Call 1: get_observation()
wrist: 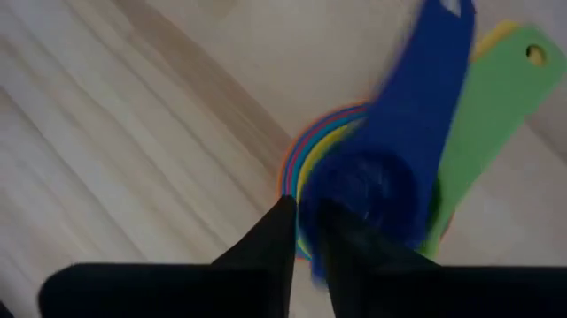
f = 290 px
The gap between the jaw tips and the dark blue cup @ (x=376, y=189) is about 0.03 m.
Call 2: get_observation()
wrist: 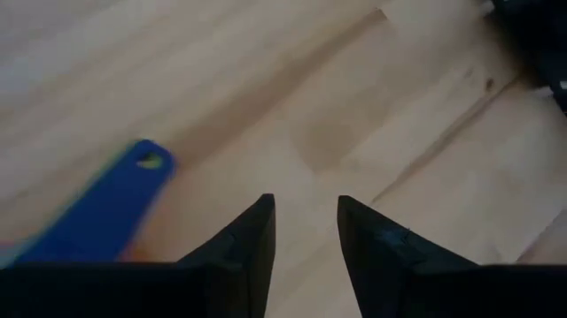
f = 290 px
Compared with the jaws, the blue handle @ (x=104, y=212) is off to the left.
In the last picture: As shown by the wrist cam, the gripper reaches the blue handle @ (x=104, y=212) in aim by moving down.
